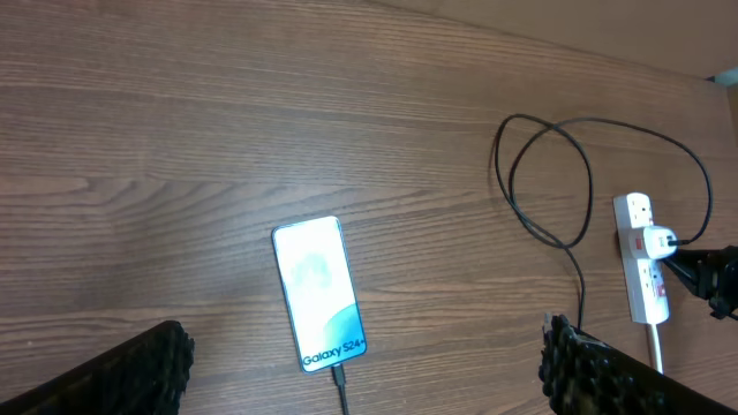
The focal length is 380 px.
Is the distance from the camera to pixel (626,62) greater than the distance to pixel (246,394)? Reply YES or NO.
YES.

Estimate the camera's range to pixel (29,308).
32.2 cm.

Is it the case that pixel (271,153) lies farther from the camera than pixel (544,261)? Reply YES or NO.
NO.

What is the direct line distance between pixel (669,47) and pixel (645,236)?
36.3 cm.

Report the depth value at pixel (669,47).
66.1 cm.

